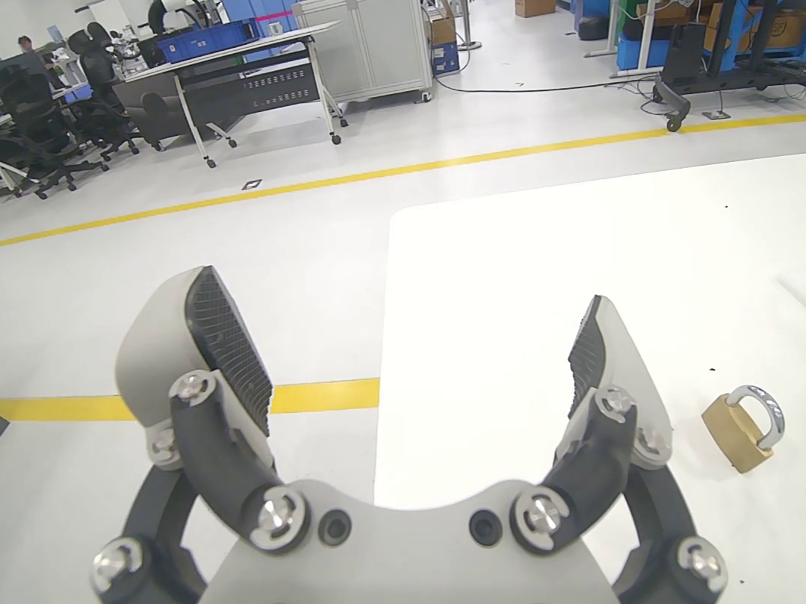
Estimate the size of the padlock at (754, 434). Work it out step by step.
Actual span: about 4.6 cm
Opposite edges: (727, 393), (769, 457)
Apparent span = sqrt((769 - 727)^2 + (457 - 393)^2) = 77 px
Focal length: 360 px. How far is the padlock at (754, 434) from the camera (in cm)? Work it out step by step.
Distance from the camera = focal length * actual span / apparent span = 360 * 4.6 / 77 = 21.5 cm
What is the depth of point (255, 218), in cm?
207.7
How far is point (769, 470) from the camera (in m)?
0.227
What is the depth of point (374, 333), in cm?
131.9
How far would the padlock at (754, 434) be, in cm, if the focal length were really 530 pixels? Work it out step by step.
Distance from the camera = focal length * actual span / apparent span = 530 * 4.6 / 77 = 31.7 cm
